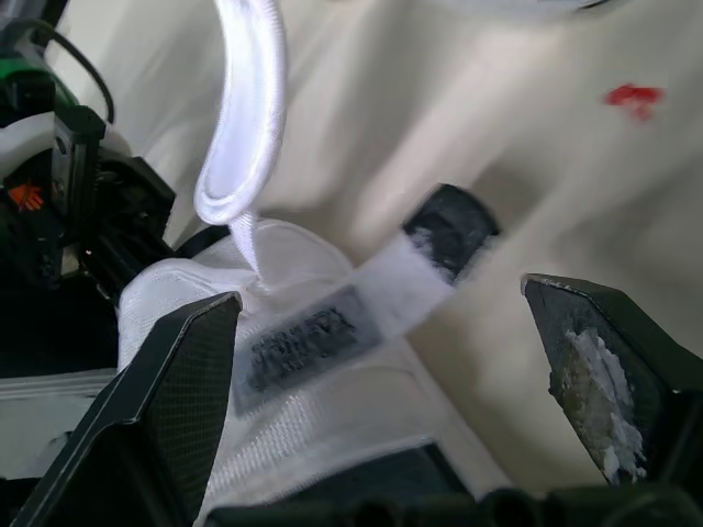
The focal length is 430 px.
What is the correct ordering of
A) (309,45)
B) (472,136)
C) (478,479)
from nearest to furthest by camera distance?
(478,479) → (472,136) → (309,45)

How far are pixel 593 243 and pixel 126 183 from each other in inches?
7.24

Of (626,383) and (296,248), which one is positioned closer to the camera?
(626,383)

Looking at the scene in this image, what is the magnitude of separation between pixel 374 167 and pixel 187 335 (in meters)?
0.118

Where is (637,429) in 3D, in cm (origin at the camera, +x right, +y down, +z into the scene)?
(4.3, 2.5, 6.4)

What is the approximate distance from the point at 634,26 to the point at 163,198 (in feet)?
0.609

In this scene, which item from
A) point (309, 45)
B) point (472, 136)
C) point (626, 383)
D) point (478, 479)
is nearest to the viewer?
point (626, 383)

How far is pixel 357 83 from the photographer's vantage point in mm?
187

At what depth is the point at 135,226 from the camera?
0.186 m

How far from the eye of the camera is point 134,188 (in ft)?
0.619

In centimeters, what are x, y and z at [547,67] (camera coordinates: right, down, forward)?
(6.3, -6.4, 13.7)

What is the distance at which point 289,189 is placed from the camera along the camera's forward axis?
0.201 metres

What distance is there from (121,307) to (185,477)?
0.400 feet

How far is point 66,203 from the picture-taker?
0.159 meters

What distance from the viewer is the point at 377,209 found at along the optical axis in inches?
6.61

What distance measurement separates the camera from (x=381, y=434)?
105 mm

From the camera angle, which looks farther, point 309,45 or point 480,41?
point 309,45

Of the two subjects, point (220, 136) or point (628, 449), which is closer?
point (628, 449)

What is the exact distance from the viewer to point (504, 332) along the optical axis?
0.417 feet

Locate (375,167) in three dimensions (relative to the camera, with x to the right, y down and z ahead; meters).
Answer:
(0.009, -0.040, 0.173)

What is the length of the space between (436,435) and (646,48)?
0.404ft

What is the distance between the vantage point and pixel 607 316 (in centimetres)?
7.0

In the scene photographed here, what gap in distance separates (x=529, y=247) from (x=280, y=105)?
0.269 ft
